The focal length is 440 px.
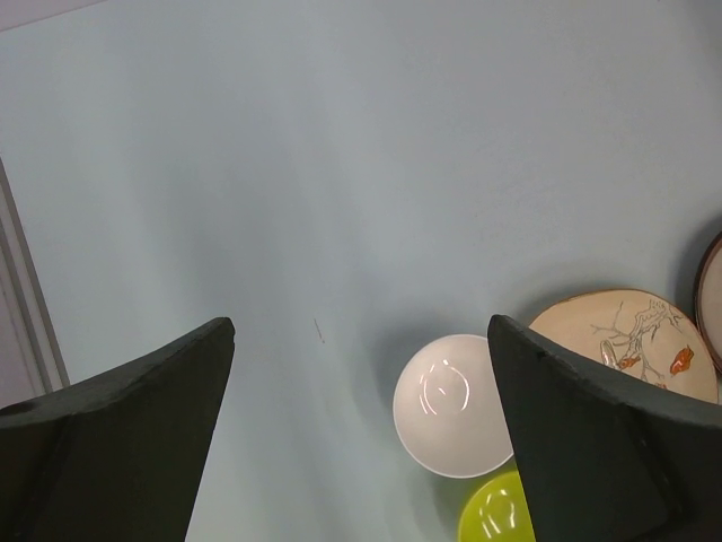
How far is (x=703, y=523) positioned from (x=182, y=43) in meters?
0.515

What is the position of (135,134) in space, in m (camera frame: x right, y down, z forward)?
(-0.226, -0.138, 0.432)

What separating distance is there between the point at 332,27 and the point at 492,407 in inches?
16.02

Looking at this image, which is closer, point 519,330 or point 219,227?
point 519,330

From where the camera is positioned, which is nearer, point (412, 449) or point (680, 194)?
point (412, 449)

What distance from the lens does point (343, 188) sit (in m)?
0.435

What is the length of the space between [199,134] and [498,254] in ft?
1.045

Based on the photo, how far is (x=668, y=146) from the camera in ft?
1.457

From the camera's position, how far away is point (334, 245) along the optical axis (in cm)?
43.2

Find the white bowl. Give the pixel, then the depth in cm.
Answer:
(454,404), 42.5 cm

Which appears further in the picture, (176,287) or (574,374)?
(176,287)

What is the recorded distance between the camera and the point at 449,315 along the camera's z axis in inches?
17.02

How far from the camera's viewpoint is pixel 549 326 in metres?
0.418

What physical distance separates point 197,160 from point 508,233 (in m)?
0.315

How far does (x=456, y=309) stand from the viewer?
43.3cm

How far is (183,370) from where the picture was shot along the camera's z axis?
0.359ft

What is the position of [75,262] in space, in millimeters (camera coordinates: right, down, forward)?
(-282, -12, 425)

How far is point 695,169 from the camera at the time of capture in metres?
0.444
